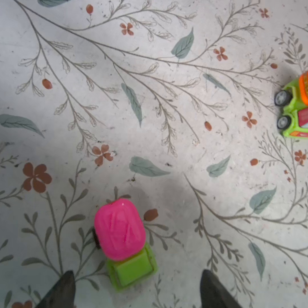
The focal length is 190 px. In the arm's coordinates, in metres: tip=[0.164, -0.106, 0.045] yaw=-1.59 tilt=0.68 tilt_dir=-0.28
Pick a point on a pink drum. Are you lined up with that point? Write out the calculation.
Pink drum: at (123, 238)
Spot straight below the gripper: (131, 276)
Gap right in the picture ≈ -0.005 m
Gap up in the picture ≈ 0.019 m
Picture right, in the arm's axes = (cos(yaw), sin(yaw)) = (cos(-1.59), sin(-1.59)) = (-0.019, -1.000)
Picture up, in the arm's axes = (-sin(yaw), cos(yaw)) = (1.000, -0.019)
Move = gap right * picture right + gap up * picture up = -0.005 * (-0.019, -1.000) + 0.019 * (1.000, -0.019) = (0.019, 0.005) m
New position = tip + move = (0.164, -0.106) + (0.019, 0.005) = (0.183, -0.101) m
Length of the move = sqrt(0.019^2 + 0.005^2) = 0.01965 m
Lined up (within 0.02 m)? 0.01965 < 0.02, so yes
